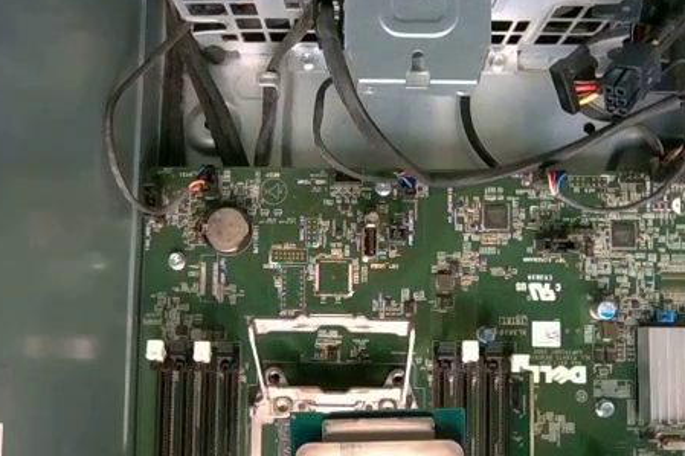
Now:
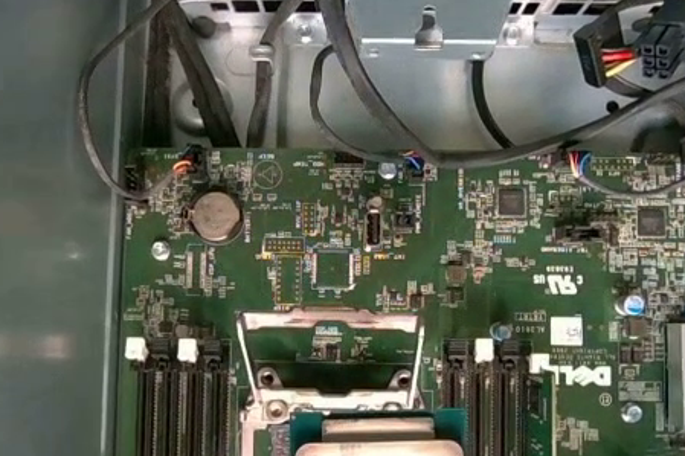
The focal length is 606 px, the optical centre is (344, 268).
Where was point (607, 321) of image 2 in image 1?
[583, 324]
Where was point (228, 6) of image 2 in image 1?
[237, 37]
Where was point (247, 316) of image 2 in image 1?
[257, 322]
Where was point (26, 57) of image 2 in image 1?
[63, 93]
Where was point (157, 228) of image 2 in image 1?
[174, 240]
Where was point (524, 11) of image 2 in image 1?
[507, 41]
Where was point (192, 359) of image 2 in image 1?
[207, 359]
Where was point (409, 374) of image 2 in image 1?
[402, 373]
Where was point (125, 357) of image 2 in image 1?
[146, 358]
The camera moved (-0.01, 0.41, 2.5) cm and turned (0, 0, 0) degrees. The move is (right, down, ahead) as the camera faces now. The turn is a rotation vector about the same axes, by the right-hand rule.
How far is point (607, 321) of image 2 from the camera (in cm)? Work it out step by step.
Match in image 1: (583, 324)
Lens distortion: small
With the camera's turn undone = (583, 324) rotated by (0, 0, 0) degrees = (583, 324)
Shift in x = 583 − 607 = -24 px
Pixels from centre = 583 − 344 = 239 px
Depth = (focal length × move right − pixels from centre × move ahead) / shift = (606 × (-0.01) − 239 × 2.5) / (-24) = (-6.06 − 597.5) / (-24) = -603.56 / (-24) = 25.1 cm
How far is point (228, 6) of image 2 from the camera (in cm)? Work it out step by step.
Match in image 1: (237, 37)
Lens distortion: small
With the camera's turn undone = (237, 37) rotated by (0, 0, 0) degrees = (237, 37)
Shift in y = 37 − 6 = 31 px
Pixels from centre = 37 − 268 = -231 px
Depth = (focal length × move down − pixels from centre × move ahead) / shift = (606 × 0.41 − (-231) × 2.5) / 31 = (248.46 − (-577.5)) / 31 = 825.96 / 31 = 26.6 cm
